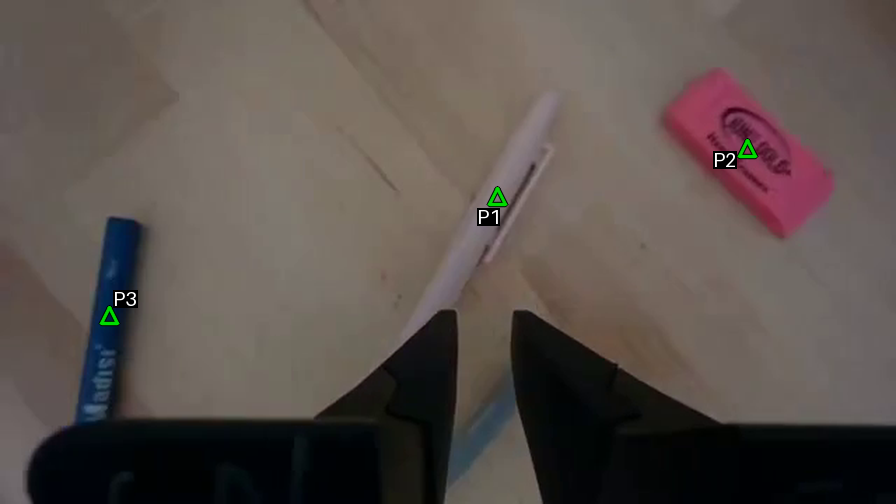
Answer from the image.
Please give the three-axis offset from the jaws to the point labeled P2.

right: 7.3 cm, up: 4.1 cm, forward: 3.3 cm

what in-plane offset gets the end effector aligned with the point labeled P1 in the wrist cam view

right: 0.3 cm, up: 2.6 cm

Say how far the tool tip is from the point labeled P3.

10.9 cm

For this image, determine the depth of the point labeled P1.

13.2 cm

